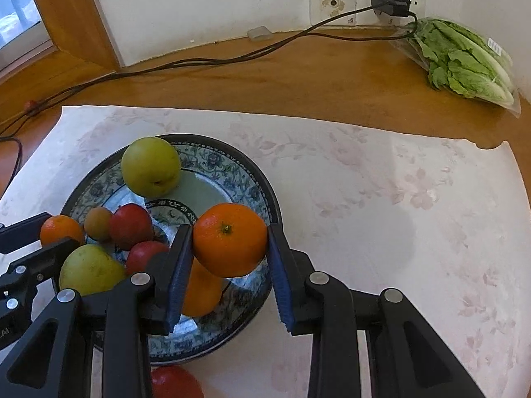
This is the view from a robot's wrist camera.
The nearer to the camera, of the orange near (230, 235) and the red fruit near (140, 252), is the orange.
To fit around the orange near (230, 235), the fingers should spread 3.3 cm.
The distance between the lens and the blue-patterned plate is 19.3 cm.
